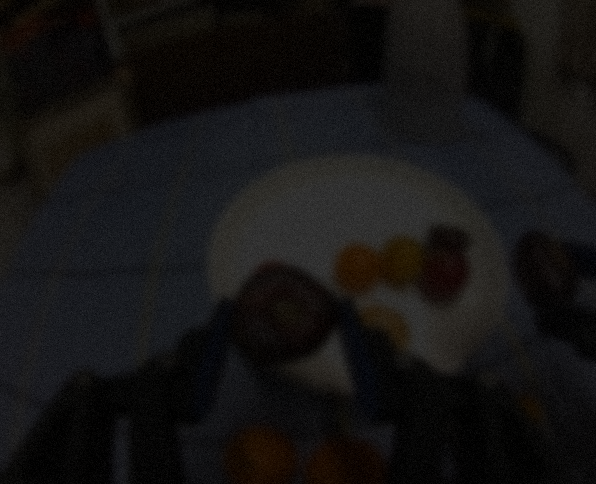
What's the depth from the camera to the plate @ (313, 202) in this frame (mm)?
306 mm

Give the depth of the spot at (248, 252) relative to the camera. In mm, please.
258 mm

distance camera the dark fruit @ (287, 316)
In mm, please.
105 mm

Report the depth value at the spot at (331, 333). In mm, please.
107 mm

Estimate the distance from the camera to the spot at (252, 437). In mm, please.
139 mm

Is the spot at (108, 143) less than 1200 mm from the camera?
yes

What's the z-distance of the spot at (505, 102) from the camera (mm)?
1108 mm

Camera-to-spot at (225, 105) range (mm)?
1024 mm

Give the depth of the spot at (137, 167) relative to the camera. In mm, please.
420 mm

